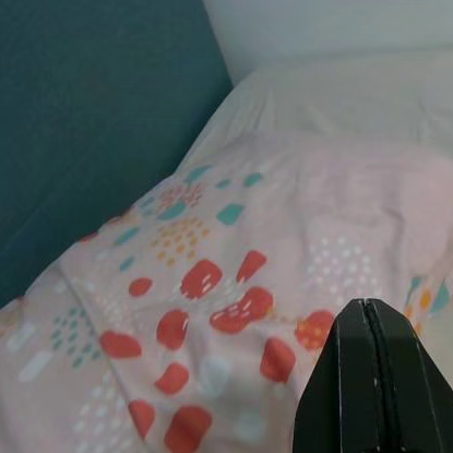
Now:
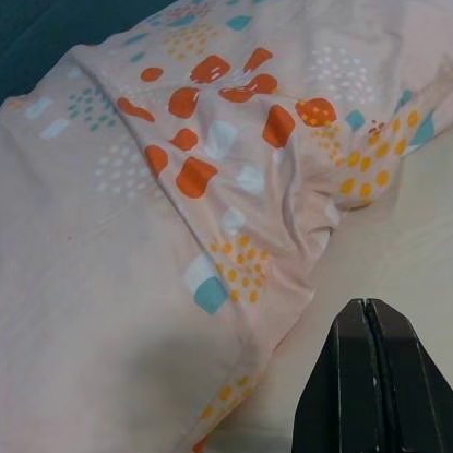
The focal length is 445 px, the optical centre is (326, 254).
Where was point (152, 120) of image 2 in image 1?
[138, 353]
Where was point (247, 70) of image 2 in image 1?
[240, 279]
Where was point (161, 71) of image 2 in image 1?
[149, 282]
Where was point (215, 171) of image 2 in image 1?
[209, 422]
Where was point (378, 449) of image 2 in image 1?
on the gripper
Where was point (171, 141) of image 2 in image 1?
[160, 382]
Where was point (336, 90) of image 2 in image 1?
[338, 291]
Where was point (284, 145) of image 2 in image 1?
[285, 380]
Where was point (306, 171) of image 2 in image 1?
hidden
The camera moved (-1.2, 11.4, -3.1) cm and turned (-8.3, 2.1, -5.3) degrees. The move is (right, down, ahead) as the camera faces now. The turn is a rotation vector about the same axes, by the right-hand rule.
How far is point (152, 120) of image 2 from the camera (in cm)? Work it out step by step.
Same point in image 1: (138, 353)
Lens distortion: small
With the camera's turn undone = (138, 353) rotated by (8.3, -2.1, 5.3) degrees = (117, 270)
Parallax in y = 270 - 120 = 150 px
Pixels from centre = 270 - 254 = 16 px
Depth = (focal length * move down - pixels from centre * move ahead) / parallax = (445 * 11.4 - 16 * (-3.1)) / 150 = (5073 - (-49.6)) / 150 = 5122.6 / 150 = 34.2 cm
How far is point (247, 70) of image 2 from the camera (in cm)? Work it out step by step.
Same point in image 1: (240, 279)
Lens distortion: small
With the camera's turn undone = (240, 279) rotated by (8.3, -2.1, 5.3) degrees = (224, 206)
Parallax in y = 206 - 70 = 136 px
Pixels from centre = 206 - 254 = -48 px
Depth = (focal length * move down - pixels from centre * move ahead) / parallax = (445 * 11.4 - (-48) * (-3.1)) / 136 = (5073 - 148.8) / 136 = 4924.2 / 136 = 36.2 cm
